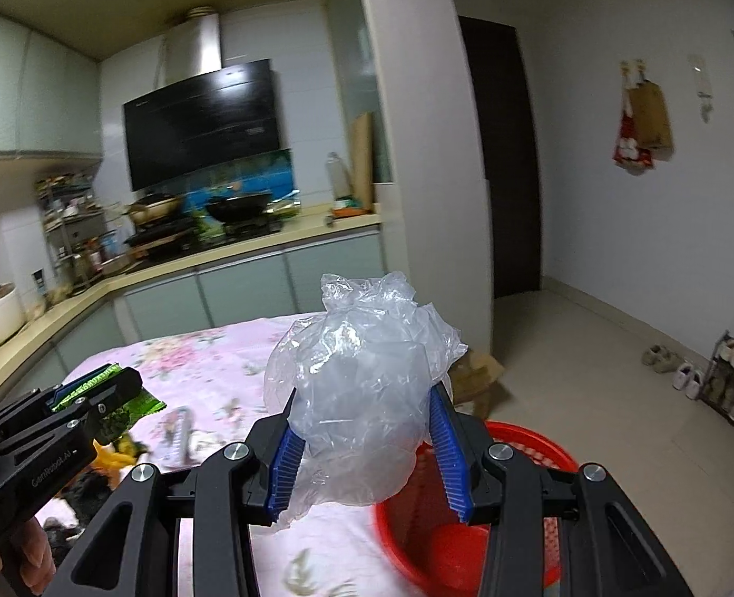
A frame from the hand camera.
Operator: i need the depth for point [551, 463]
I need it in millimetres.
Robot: Looks like 265 millimetres.
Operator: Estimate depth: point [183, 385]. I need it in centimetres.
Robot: Roughly 44.3 centimetres.
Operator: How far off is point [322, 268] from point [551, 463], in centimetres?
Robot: About 108.0 centimetres.
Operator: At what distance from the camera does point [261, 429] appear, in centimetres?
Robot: It's 8.7 centimetres away.
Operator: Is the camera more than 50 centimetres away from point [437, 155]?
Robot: yes
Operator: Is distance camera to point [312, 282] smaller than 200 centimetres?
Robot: yes
